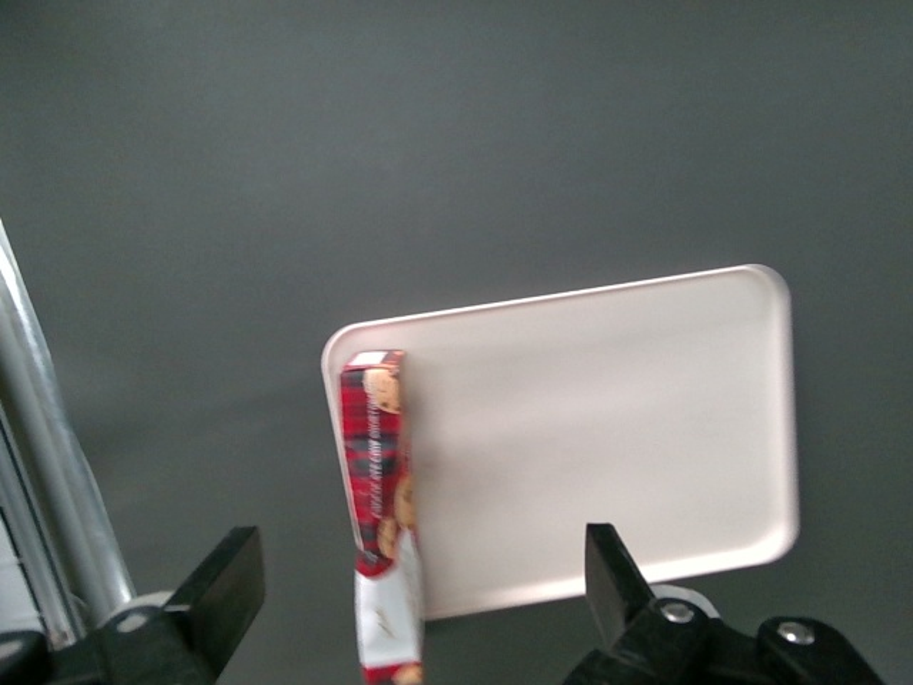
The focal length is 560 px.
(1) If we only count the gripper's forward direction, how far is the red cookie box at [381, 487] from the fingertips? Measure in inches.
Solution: about 7.8 inches
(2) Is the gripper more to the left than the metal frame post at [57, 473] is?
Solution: no
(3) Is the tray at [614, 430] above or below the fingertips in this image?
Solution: above
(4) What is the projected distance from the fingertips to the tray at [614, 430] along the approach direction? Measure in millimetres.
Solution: about 283 millimetres
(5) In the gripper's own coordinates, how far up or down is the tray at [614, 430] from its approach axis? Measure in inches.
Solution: down 2.4 inches
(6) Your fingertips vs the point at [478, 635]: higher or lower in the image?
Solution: higher
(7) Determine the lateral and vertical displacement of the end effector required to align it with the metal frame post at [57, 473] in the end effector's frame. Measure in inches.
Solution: left 12.2 inches, then down 3.6 inches
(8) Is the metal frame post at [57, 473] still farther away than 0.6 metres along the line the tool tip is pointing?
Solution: no
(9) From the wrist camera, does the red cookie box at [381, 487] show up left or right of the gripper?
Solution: left
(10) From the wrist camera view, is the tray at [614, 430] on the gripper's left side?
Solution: no
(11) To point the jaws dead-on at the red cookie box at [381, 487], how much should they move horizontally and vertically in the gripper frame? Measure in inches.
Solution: left 1.6 inches, then down 2.9 inches
